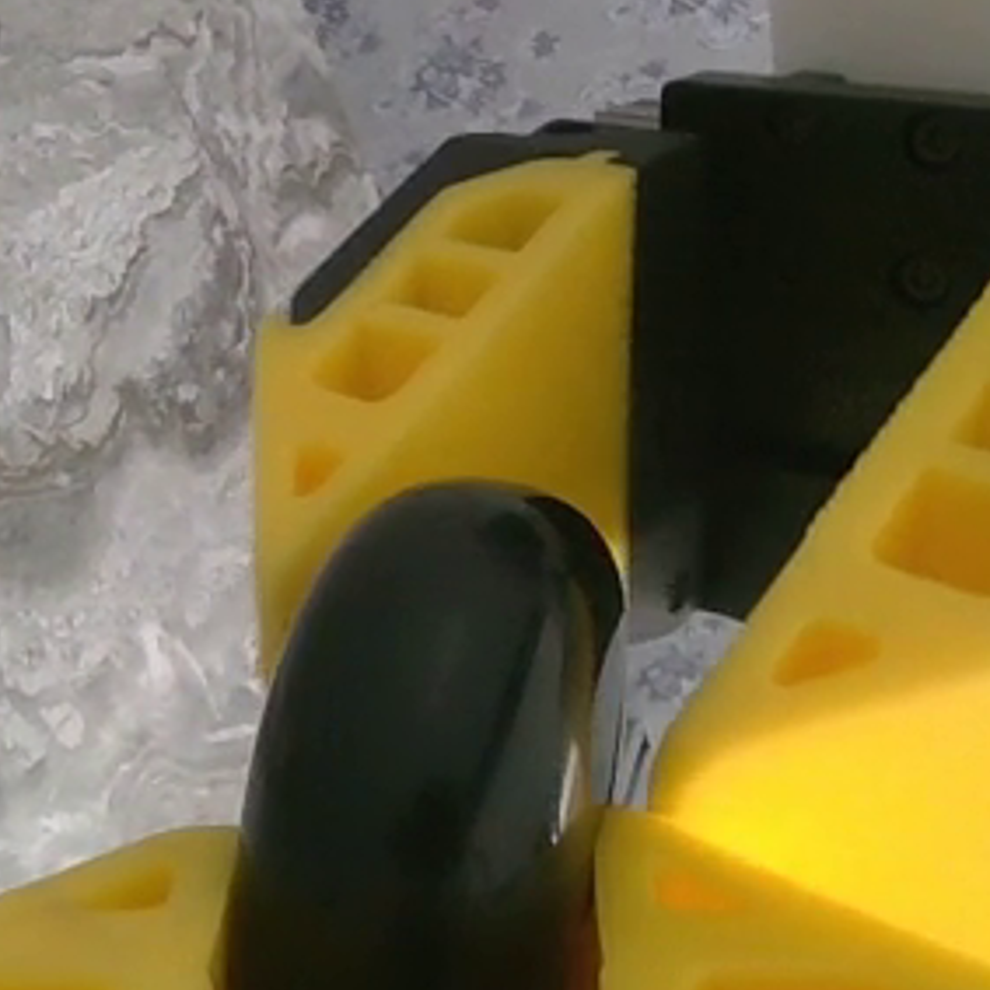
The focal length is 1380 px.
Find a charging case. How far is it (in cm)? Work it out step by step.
Pixel: (421, 666)
Opposite edges: (241, 829), (590, 864)
Size in the image = √((590 − 241)² + (864 − 829)²) = 351 px
Real size ≈ 1.9 cm
Distance = focal length × real size / size in the image = 1380 × 1.9 / 351 = 7.5 cm
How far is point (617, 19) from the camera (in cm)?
64.2
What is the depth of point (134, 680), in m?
0.399
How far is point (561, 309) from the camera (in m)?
0.130
